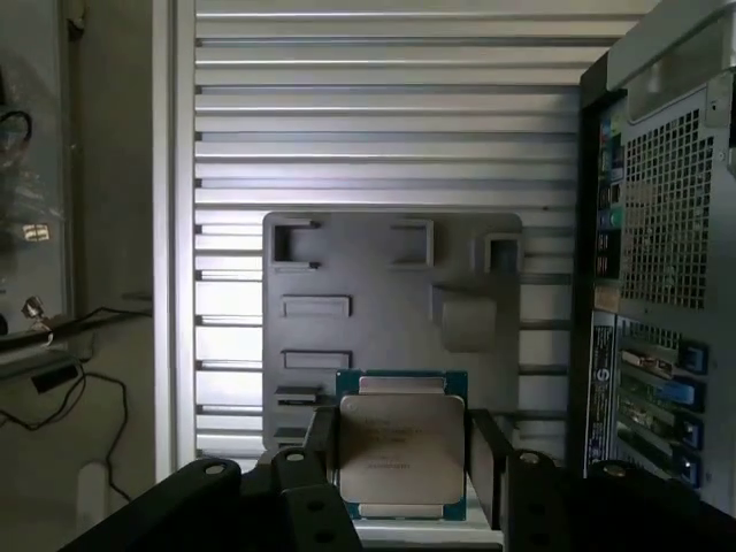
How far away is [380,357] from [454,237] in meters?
0.117

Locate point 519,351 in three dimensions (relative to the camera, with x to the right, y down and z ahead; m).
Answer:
(0.128, 0.059, 0.382)

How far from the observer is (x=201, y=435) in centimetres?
39.4

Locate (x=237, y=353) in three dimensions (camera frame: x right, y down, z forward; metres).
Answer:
(-0.112, 0.062, 0.390)

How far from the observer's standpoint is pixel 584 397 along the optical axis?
14.36 inches

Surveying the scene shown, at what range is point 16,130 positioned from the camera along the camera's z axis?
42.40 inches

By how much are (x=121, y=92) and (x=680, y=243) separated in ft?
4.414

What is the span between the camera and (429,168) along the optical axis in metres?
0.378

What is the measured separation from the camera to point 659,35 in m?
0.258

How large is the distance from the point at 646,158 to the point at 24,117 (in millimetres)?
1317

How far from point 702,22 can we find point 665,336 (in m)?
0.169

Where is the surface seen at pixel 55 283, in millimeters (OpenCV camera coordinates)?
(-775, 6, 1114)

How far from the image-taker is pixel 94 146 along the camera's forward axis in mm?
1201

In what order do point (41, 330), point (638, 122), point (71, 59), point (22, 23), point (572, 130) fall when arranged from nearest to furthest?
point (638, 122), point (572, 130), point (41, 330), point (22, 23), point (71, 59)

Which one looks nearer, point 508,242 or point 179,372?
point 508,242

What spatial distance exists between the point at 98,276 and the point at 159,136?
1001 mm

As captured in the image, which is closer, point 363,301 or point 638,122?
point 638,122

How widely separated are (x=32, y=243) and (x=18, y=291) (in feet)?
0.410

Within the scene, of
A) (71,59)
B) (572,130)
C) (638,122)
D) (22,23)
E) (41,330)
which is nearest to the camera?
(638,122)

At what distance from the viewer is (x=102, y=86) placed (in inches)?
47.09

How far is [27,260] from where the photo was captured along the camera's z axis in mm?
1103

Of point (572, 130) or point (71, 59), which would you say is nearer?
point (572, 130)

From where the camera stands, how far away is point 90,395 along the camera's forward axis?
1249mm
